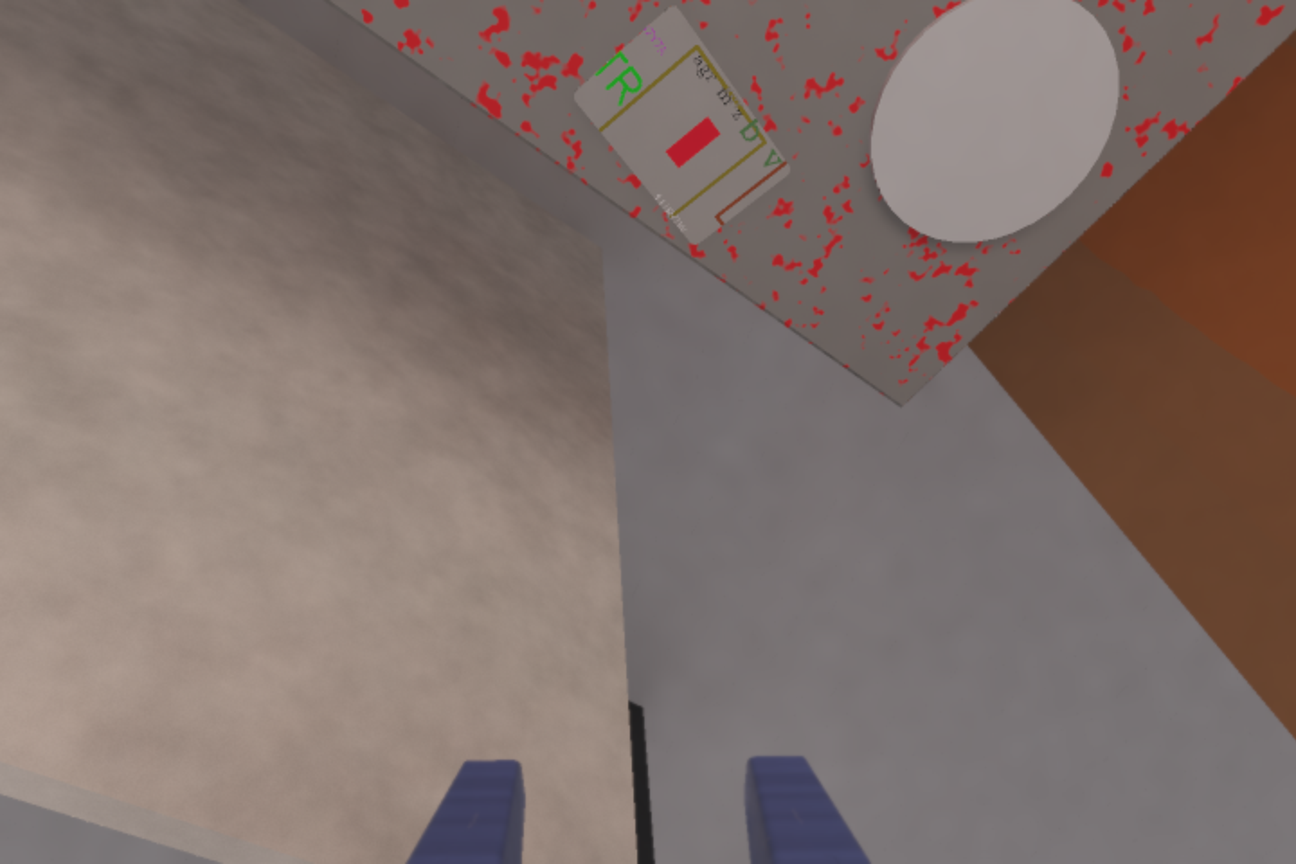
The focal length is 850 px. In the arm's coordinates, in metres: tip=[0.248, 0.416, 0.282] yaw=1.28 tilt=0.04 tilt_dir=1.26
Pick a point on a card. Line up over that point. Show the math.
Card: pixel (683, 126)
Where the gripper would land: (596, 143)
Gap right in the image ≈ 0.037 m
Gap up in the image ≈ 0.006 m
Image right, in the arm's axes = (cos(yaw), sin(yaw)) = (cos(1.28), sin(1.28)) = (0.287, 0.958)
Image up, in the arm's axes = (-sin(yaw), cos(yaw)) = (-0.958, 0.287)
Move = gap right × image right + gap up × image up = 0.037 × (0.287, 0.958) + 0.006 × (-0.958, 0.287) = (0.005, 0.037) m
Target = tip + move = (0.248, 0.416) + (0.005, 0.037) = (0.253, 0.453) m
Length of the move = √(0.005² + 0.037²) = 0.037 m
Already lined up (within 0.02 m)? 0.037 ≥ 0.02, so no
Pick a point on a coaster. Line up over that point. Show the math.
Coaster: pixel (992, 117)
Where the gripper would land: (596, 143)
Gap right in the image ≈ 0.168 m
Gap up in the image ≈ 0.006 m
Image right, in the arm's axes = (cos(yaw), sin(yaw)) = (cos(1.28), sin(1.28)) = (0.287, 0.958)
Image up, in the arm's axes = (-sin(yaw), cos(yaw)) = (-0.958, 0.287)
Move = gap right × image right + gap up × image up = 0.168 × (0.287, 0.958) + 0.006 × (-0.958, 0.287) = (0.042, 0.163) m
Target = tip + move = (0.248, 0.416) + (0.042, 0.163) = (0.290, 0.579) m
Length of the move = √(0.042² + 0.163²) = 0.168 m
Already lined up (within 0.02 m)? 0.168 ≥ 0.02, so no
